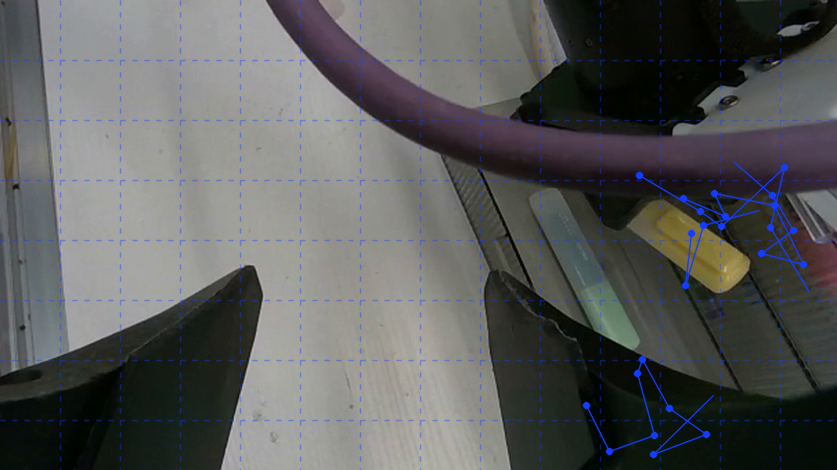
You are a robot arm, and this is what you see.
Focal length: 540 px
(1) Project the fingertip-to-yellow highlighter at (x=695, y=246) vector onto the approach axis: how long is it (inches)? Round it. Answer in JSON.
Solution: {"answer_in": 3}
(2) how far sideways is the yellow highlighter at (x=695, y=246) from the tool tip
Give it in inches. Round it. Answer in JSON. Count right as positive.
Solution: {"right_in": 6}
